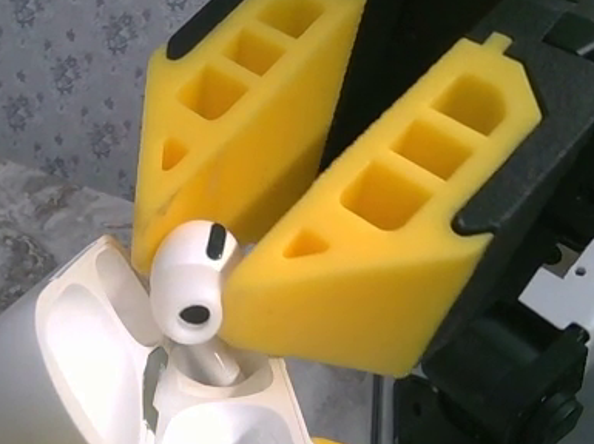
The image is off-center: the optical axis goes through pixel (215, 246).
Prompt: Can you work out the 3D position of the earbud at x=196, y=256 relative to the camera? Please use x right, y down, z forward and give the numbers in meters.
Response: (-0.003, 0.002, 0.090)

